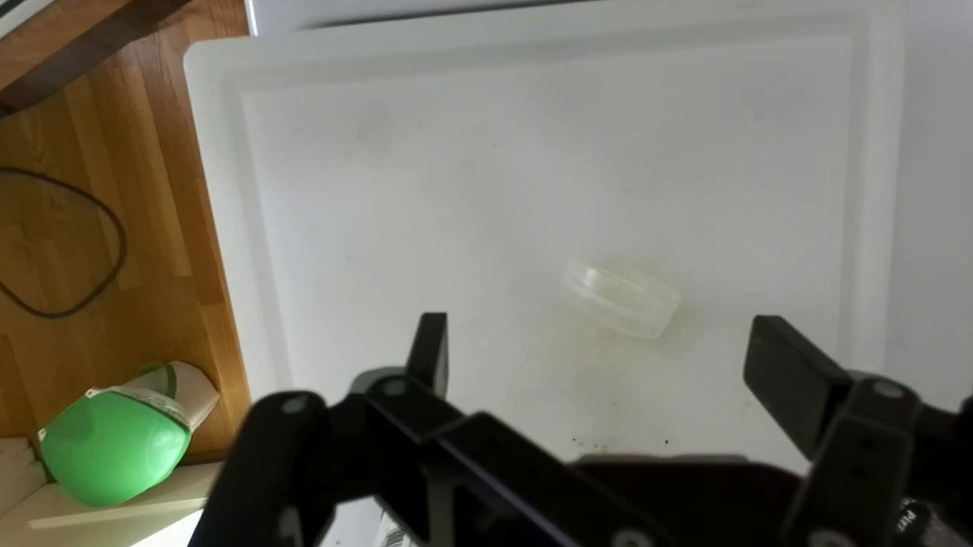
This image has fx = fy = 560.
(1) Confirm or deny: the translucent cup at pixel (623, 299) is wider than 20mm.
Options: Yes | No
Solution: Yes
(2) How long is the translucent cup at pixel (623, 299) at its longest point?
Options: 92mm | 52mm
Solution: 52mm
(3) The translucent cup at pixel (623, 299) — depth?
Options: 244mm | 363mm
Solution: 244mm
